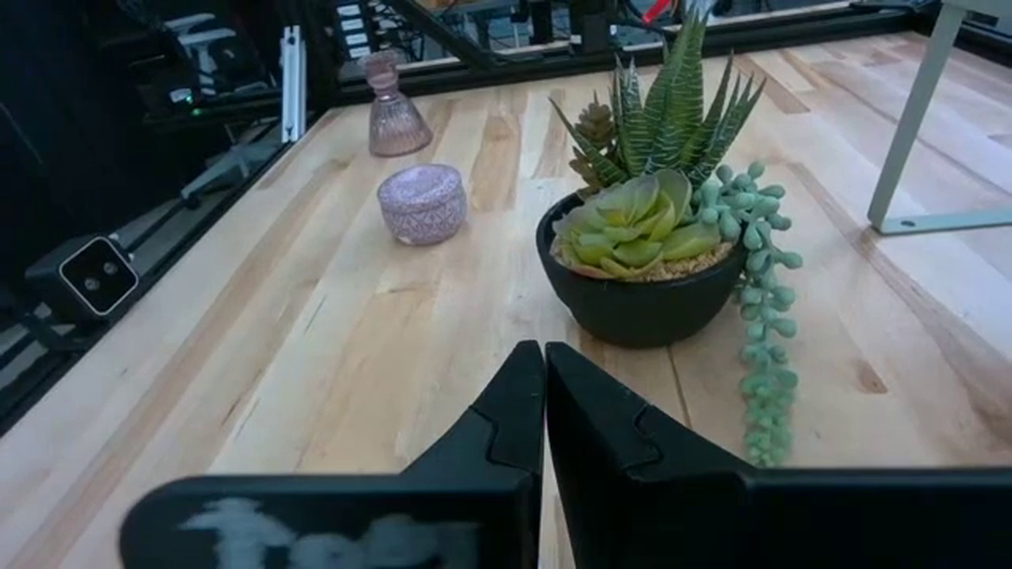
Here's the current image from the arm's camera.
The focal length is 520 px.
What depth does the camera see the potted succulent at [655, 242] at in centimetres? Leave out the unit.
22
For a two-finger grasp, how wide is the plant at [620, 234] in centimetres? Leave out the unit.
6
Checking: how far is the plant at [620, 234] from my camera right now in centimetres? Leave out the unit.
22
